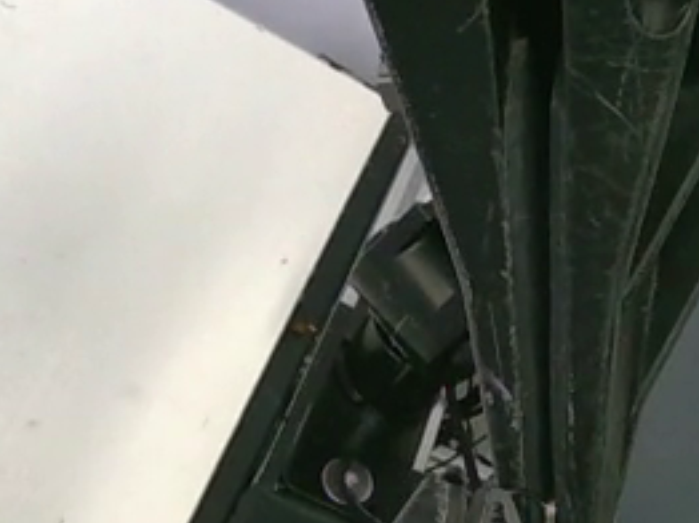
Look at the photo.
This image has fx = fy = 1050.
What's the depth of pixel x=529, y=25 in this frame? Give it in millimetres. Around 146 millimeters.
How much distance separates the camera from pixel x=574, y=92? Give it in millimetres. Around 136 millimeters.
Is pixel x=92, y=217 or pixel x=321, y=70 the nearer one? Pixel x=92, y=217.
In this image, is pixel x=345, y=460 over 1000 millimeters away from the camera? No.
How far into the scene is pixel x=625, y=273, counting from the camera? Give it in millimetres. Around 143 millimeters.
